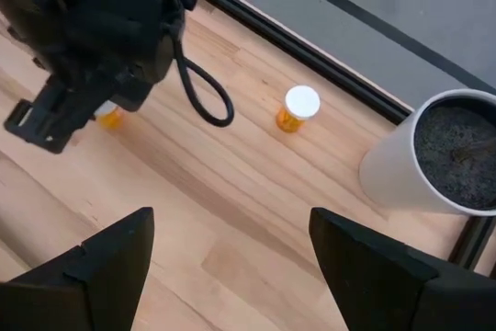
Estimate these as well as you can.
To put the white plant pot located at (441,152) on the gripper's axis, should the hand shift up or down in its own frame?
Down
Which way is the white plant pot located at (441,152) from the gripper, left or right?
Right
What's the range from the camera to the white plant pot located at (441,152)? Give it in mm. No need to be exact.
316 mm
